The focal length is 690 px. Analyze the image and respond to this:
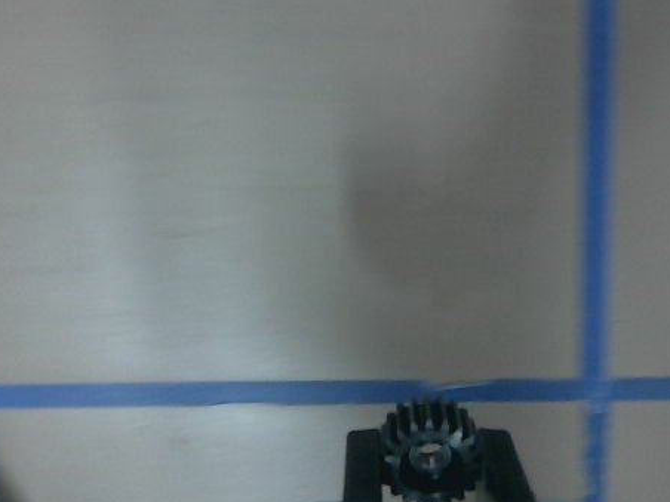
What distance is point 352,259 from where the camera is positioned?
25.6cm

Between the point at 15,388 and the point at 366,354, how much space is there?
13.8 cm

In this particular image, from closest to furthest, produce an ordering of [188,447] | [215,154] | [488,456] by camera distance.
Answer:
[488,456]
[215,154]
[188,447]

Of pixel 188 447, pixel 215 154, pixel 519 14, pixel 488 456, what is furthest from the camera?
pixel 188 447

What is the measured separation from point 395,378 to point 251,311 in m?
0.061

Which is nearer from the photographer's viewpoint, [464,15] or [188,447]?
[464,15]

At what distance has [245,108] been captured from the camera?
24.3 centimetres

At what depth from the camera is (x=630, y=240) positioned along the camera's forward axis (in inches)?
9.70

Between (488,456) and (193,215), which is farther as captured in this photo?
(193,215)

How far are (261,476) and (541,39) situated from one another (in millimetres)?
198

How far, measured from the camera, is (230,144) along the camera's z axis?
0.247 metres

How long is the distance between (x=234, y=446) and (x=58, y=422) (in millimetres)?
70

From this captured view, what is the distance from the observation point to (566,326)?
10.13 inches

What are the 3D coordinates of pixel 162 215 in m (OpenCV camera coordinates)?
(-0.063, -0.013, 0.255)

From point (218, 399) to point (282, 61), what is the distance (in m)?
0.131

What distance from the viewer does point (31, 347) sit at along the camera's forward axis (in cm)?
27.2

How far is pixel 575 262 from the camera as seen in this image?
0.250m

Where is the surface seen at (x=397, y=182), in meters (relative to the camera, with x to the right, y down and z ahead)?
(0.023, -0.025, 0.247)

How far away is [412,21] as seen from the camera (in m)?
0.231

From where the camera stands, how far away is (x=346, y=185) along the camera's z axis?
0.249 meters

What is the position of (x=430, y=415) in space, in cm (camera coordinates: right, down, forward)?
(2.1, 3.7, 15.4)

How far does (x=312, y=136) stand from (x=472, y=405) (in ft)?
0.395

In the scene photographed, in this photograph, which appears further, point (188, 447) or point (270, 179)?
point (188, 447)
